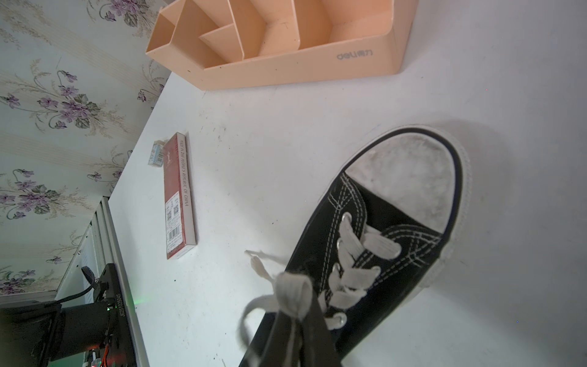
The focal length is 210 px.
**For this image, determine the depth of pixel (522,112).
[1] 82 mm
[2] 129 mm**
2

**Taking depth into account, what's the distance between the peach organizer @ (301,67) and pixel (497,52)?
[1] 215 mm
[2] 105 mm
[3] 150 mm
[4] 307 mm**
3

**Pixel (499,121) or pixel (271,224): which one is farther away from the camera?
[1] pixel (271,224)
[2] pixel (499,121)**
1

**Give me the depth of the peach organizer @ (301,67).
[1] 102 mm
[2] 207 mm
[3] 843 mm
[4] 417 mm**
2

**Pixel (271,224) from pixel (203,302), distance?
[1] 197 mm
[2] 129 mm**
2

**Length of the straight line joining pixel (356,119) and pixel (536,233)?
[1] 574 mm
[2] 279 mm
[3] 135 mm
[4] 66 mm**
3

